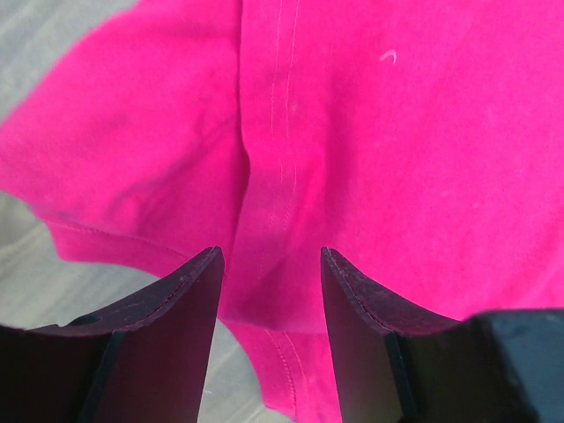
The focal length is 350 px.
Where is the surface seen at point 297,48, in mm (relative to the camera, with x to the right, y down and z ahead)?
(6, -76, 156)

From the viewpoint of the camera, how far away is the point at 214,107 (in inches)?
5.94

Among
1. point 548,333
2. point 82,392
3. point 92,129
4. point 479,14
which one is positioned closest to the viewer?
point 548,333

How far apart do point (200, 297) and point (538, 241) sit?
193 millimetres

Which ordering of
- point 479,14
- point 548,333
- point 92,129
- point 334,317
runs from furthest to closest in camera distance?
1. point 479,14
2. point 92,129
3. point 334,317
4. point 548,333

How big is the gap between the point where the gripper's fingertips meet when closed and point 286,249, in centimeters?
2.5

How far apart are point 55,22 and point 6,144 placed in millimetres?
60

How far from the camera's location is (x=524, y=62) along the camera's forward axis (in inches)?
6.68

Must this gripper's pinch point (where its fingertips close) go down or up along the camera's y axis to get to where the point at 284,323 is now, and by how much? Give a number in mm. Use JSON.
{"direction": "down", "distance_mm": 40}

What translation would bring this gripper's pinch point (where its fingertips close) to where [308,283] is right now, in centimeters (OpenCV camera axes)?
(1.8, 1.8, 2.7)

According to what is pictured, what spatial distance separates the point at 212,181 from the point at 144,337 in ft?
0.34

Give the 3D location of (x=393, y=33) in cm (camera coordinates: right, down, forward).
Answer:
(4.7, -7.9, 14.7)

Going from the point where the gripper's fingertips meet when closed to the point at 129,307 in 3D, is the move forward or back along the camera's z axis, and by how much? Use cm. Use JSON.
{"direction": "back", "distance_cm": 6.6}

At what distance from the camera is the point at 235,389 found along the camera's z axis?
20.5cm

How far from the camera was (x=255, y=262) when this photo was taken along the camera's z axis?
0.17 m

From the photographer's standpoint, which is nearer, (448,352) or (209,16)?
(448,352)

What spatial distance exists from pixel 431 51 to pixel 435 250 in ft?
0.34

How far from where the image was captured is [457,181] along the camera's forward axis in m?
0.18

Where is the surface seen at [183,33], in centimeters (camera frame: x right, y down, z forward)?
(-4.3, -7.8, 14.6)

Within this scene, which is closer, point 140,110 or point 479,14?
point 140,110

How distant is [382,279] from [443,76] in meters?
0.11

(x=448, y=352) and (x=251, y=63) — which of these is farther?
(x=251, y=63)

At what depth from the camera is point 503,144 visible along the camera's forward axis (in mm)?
180

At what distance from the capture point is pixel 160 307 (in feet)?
0.28

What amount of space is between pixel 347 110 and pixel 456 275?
11.5 cm

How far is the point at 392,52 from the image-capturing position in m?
0.15

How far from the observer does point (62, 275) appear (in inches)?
6.96
